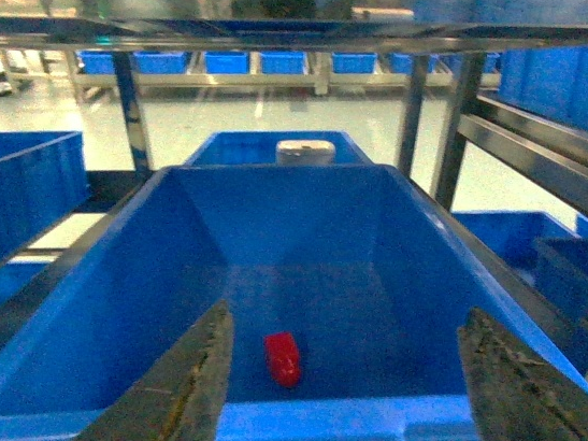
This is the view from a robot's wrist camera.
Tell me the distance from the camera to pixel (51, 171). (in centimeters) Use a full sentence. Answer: The distance from the camera to pixel (51, 171) comes out to 91.7 cm.
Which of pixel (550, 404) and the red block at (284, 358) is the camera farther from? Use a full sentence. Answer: Of pixel (550, 404) and the red block at (284, 358), the more remote from the camera is the red block at (284, 358).
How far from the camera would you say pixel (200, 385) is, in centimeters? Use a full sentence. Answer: Pixel (200, 385) appears at a camera distance of 7.8 cm.
